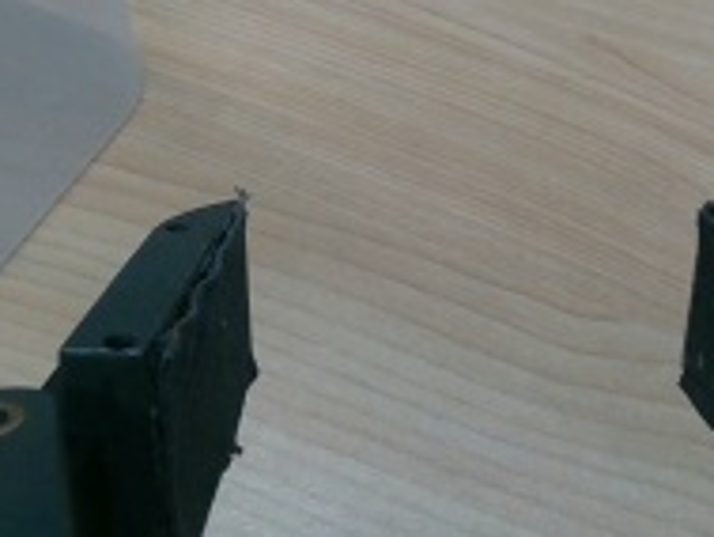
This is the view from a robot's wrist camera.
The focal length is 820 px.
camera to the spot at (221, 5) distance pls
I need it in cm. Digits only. 26.0
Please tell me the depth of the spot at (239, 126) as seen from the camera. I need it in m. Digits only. 0.232
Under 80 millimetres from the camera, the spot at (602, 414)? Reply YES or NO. NO
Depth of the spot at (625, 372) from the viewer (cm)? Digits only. 19.1
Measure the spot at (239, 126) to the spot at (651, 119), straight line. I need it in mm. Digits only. 119
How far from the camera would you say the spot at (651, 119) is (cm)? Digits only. 23.2
